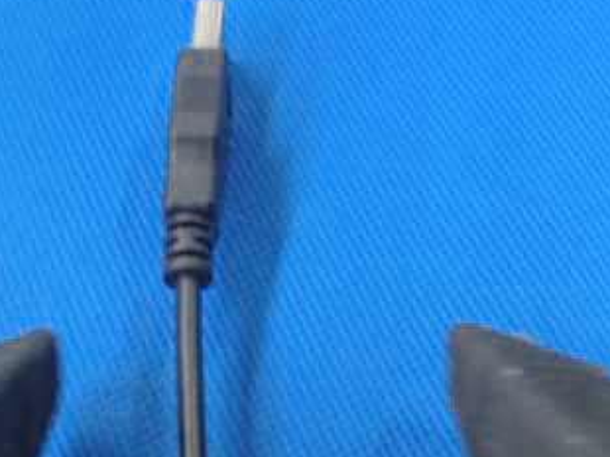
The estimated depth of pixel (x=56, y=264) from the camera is 7 in.
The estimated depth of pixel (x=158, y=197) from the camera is 7 in.
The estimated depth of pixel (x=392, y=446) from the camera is 7 in.
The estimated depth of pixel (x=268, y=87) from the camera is 8 in.
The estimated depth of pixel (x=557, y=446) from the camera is 4 in.
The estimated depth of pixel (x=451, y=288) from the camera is 7 in.
